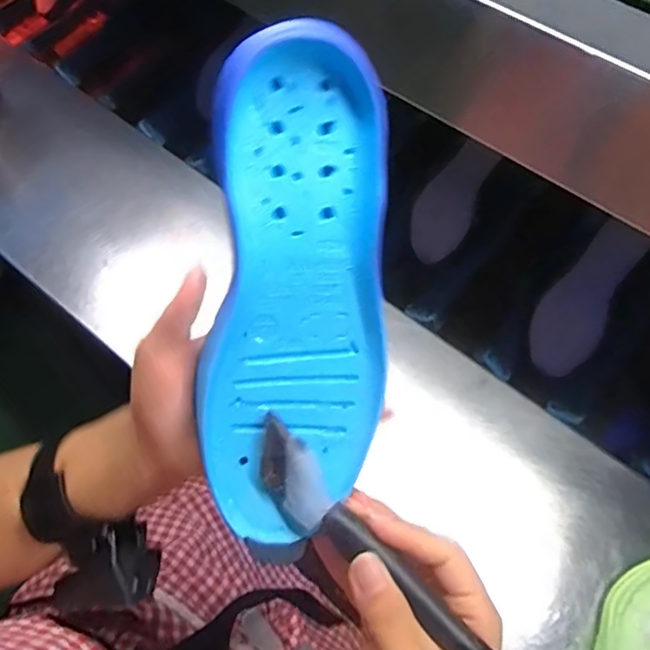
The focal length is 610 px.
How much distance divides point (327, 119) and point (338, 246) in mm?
61

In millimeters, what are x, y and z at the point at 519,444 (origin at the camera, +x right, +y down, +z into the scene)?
(197, 119, 639)

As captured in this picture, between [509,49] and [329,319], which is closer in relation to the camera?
[329,319]

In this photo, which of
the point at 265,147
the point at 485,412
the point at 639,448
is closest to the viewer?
the point at 265,147

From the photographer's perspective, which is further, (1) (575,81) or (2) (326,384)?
(1) (575,81)

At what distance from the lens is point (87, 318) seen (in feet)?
2.29

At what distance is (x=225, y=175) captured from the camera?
273mm

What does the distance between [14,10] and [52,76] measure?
1.019ft

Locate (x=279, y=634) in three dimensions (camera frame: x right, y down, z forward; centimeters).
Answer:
(-3.9, 26.3, 55.0)

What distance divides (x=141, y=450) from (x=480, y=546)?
1.219ft

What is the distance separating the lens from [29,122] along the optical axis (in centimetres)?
83.5

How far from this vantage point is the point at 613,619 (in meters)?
0.56

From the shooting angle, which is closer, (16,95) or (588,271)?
(588,271)

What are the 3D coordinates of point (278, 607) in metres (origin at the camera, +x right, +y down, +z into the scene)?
(-0.042, 0.247, 0.564)

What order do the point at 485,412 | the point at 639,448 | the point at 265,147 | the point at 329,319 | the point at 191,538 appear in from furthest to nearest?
the point at 639,448, the point at 485,412, the point at 191,538, the point at 329,319, the point at 265,147

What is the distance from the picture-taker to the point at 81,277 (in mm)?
720

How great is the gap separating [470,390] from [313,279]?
0.40 metres

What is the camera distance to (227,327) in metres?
0.30

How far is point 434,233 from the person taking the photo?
2.541 ft

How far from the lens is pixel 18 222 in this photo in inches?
30.80

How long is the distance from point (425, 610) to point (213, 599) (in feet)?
0.99

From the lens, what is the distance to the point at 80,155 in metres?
0.82

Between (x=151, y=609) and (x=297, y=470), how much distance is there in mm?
254
